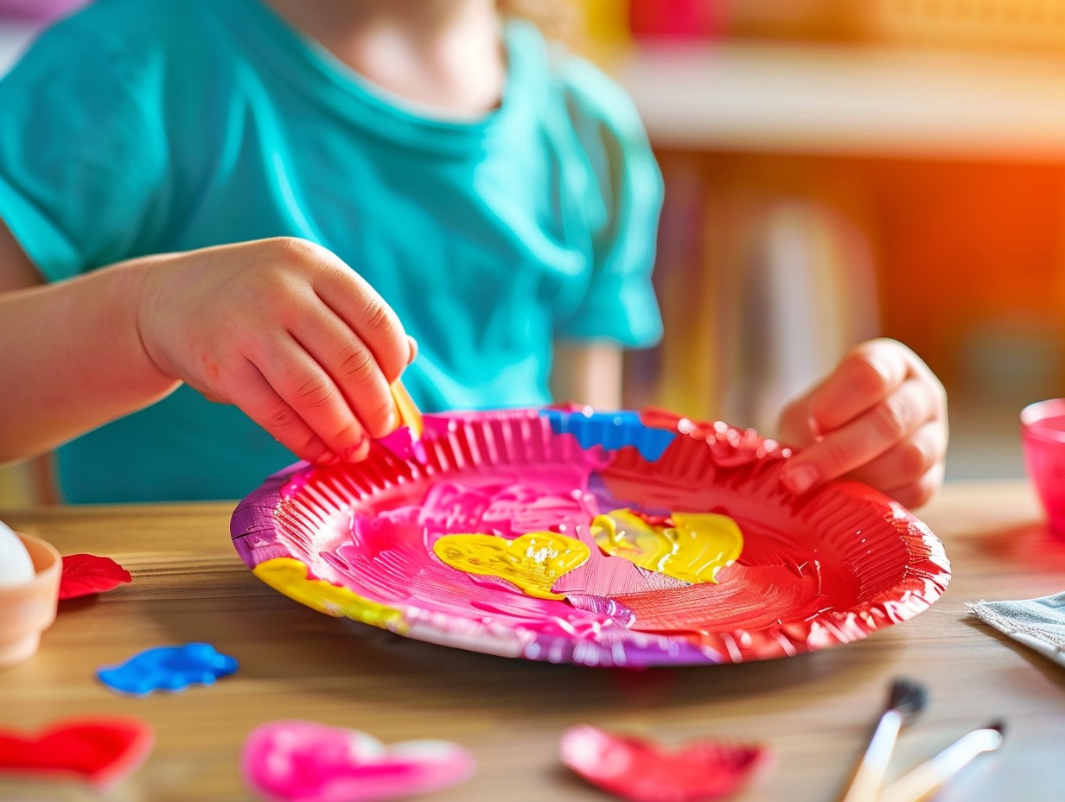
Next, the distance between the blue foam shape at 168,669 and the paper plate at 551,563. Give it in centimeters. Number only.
14.3

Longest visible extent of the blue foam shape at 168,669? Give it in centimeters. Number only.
4.0

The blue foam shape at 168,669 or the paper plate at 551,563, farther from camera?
paper plate

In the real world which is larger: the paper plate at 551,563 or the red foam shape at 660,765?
paper plate

